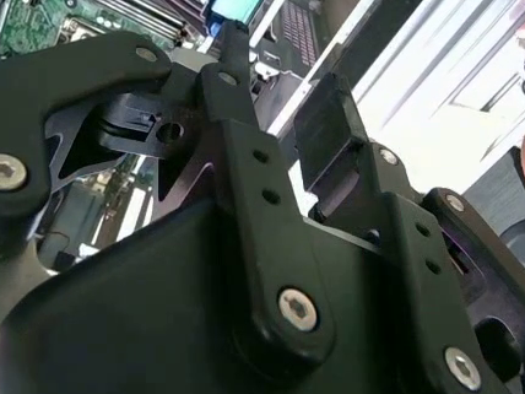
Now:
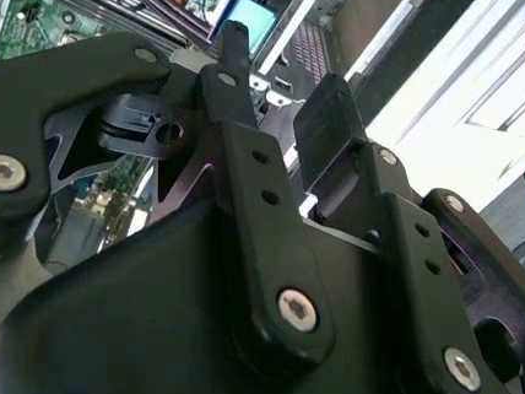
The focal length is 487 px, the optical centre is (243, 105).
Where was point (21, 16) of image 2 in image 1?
[26, 0]
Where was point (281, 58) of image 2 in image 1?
[270, 33]
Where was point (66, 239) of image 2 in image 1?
[68, 216]
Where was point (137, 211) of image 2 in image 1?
[137, 190]
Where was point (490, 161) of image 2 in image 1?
[473, 141]
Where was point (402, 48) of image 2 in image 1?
[379, 20]
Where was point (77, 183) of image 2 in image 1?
hidden
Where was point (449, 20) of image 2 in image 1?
out of view
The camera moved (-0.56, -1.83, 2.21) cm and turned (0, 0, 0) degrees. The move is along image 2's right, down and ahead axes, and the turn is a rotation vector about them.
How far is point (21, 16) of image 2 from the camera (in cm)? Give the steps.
Same point in image 1: (26, 0)
Lens distortion: small
Without the rotation = (26, 0) rotated by (0, 0, 0) degrees = (26, 0)
Parallax in y = 0 - 16 = -16 px
Pixels from centre = 0 - 105 = -105 px
Depth = (focal length * move down - pixels from centre * move ahead) / parallax = (487 * (-1.83) - (-105) * 2.21) / (-16) = (-891.21 - (-232.05)) / (-16) = -659.16 / (-16) = 41.2 cm
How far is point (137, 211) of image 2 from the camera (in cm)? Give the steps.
Same point in image 1: (137, 190)
Lens distortion: small
Without the rotation = (137, 190) rotated by (0, 0, 0) degrees = (137, 190)
Parallax in y = 190 - 211 = -21 px
Pixels from centre = 190 - 105 = 85 px
Depth = (focal length * move down - pixels from centre * move ahead) / parallax = (487 * (-1.83) - 85 * 2.21) / (-21) = (-891.21 - 187.85) / (-21) = -1079.06 / (-21) = 51.4 cm
